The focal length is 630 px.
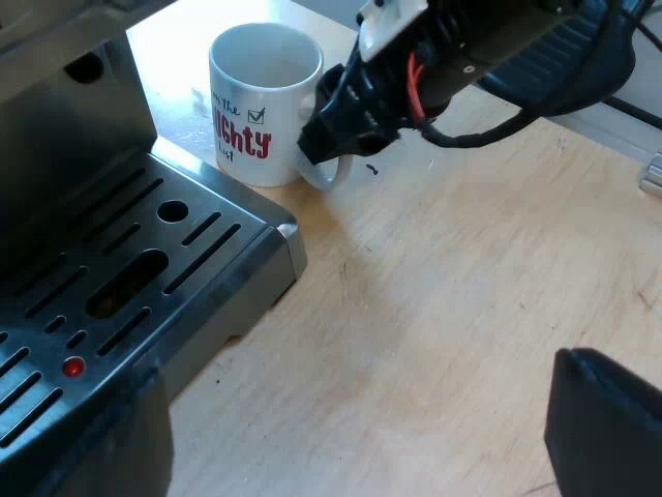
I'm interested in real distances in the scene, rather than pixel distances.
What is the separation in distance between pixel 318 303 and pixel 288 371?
56mm

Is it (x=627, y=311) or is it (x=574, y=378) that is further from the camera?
(x=627, y=311)

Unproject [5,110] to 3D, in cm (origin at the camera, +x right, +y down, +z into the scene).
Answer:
(-17.0, -7.8, 32.2)

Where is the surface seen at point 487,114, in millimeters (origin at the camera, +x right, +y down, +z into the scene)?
(137, -139, 583)

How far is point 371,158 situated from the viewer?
52.8 centimetres

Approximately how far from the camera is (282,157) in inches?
18.55

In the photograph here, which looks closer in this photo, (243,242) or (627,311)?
(243,242)

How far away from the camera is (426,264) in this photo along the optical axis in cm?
46.4

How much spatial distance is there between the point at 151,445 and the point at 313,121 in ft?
1.05

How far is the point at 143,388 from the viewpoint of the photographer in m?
0.10

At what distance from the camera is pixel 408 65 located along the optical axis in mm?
337

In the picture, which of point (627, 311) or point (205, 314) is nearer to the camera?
point (205, 314)

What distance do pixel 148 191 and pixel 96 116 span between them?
0.05m

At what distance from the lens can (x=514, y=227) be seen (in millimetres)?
498

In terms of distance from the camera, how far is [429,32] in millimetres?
322

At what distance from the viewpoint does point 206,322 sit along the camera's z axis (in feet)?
1.16

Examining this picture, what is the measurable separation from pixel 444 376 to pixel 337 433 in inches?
3.20
